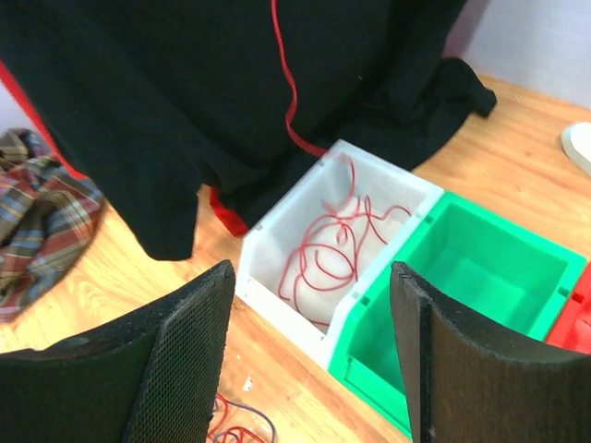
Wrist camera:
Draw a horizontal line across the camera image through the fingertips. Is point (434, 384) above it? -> Nope
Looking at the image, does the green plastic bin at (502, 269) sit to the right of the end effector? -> Yep
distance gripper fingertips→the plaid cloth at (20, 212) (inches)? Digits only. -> 17.6
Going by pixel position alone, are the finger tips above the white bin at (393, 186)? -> Nope
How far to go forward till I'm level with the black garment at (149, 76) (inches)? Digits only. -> 6.1
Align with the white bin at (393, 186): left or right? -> right
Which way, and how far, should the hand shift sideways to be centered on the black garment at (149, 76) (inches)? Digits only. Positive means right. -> -4.4
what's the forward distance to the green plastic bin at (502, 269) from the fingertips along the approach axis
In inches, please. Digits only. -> 4.7
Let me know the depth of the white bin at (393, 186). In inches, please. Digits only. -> 15.0
